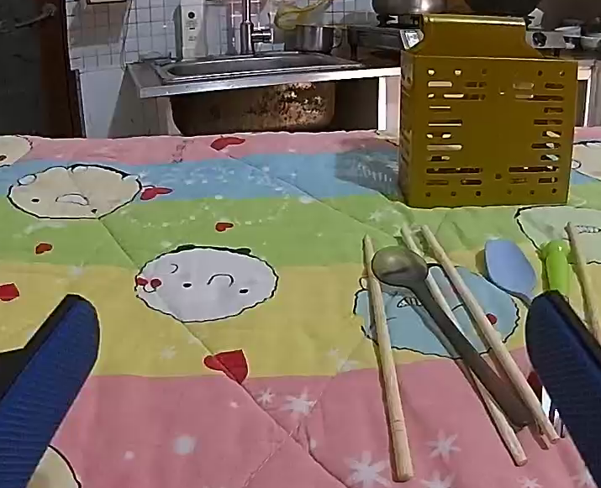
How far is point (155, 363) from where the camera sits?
0.841ft

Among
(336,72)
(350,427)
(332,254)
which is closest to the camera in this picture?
(350,427)

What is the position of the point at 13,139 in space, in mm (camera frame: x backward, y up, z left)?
(-625, 128, 394)

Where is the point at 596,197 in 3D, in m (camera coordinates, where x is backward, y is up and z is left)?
(-0.425, 0.033, -0.273)

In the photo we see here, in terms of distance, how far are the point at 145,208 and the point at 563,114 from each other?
0.371m

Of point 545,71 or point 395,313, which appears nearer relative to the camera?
point 395,313

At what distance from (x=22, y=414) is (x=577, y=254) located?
0.352 meters

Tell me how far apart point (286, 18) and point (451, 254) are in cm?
150.1

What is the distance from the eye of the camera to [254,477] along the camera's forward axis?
0.193m

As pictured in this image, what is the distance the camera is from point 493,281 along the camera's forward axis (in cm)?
31.4

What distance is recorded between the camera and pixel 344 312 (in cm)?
29.9

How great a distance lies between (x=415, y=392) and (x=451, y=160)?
0.244 metres

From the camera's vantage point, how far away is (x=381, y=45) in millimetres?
1431

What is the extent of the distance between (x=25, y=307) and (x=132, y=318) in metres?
0.072

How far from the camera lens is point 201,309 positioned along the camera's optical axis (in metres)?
0.303

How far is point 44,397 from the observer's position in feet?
0.276

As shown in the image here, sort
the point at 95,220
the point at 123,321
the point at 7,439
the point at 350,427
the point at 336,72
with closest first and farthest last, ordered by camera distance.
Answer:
the point at 7,439
the point at 350,427
the point at 123,321
the point at 95,220
the point at 336,72

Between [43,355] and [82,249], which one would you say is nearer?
[43,355]

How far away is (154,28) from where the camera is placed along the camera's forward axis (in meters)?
1.541

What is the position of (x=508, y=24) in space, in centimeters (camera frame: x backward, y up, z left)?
(-43.8, 20.4, -20.2)

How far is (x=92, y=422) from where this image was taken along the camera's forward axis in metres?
0.217

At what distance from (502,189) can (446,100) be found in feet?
0.309

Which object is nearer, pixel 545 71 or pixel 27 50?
pixel 545 71
